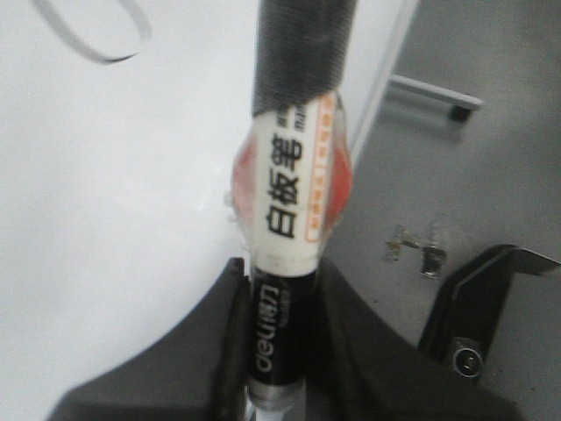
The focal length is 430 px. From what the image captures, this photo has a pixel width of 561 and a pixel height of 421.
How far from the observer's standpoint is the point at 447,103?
1.196 metres

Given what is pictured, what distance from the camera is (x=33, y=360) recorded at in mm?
250

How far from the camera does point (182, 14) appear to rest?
283mm

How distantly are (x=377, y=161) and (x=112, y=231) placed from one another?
97.6 cm

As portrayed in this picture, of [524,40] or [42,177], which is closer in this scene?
[42,177]

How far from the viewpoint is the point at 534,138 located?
1132 mm

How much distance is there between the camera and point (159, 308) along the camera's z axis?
30.2 centimetres

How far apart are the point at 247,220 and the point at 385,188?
1.081 meters

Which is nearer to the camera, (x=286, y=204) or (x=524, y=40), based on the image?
(x=286, y=204)

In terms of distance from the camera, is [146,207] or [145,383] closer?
[145,383]

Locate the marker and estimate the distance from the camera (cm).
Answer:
(294, 175), 8.9 cm

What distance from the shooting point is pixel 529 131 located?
1.140 m

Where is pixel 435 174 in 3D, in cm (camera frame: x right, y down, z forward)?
(40.6, -4.5, 113.7)

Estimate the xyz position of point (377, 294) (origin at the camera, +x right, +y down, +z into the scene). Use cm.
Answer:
(23.6, 25.3, 105.9)

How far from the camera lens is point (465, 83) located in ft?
3.972

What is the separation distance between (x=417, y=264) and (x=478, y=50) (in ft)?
2.124

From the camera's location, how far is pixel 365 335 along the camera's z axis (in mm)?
82

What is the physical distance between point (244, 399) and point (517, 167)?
119.5 cm
